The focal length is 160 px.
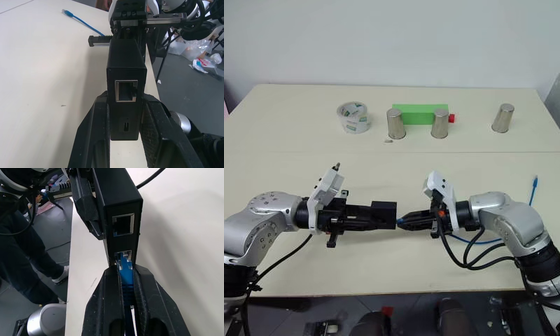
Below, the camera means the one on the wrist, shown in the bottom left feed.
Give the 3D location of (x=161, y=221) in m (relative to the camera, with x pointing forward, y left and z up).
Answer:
(0.248, -0.075, 0.047)

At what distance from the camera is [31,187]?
245 millimetres

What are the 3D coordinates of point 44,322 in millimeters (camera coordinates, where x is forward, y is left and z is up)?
(324, 140, -145)

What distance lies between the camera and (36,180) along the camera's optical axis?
23.3 centimetres

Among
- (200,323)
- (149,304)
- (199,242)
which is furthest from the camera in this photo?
(199,242)

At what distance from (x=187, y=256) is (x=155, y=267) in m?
0.041

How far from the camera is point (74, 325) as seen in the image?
8.01 inches

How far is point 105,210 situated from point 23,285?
3.051ft

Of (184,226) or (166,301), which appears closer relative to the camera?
(166,301)

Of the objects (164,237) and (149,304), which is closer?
(149,304)

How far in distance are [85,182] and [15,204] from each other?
0.206 metres

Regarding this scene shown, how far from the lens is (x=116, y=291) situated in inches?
2.67

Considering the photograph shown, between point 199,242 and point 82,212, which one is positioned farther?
point 199,242

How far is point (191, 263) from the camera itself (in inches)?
7.37

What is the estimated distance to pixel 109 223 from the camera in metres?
0.079

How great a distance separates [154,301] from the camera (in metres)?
0.064

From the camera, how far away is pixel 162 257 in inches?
8.25

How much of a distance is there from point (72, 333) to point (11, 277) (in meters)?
0.771

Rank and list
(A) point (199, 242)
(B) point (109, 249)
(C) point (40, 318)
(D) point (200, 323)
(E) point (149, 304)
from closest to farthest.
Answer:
1. (E) point (149, 304)
2. (B) point (109, 249)
3. (D) point (200, 323)
4. (A) point (199, 242)
5. (C) point (40, 318)

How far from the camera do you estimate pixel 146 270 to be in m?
0.080

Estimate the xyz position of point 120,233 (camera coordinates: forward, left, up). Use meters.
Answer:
(0.085, -0.005, 0.010)

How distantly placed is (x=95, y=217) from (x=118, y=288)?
0.047 m

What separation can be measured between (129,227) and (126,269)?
21 mm
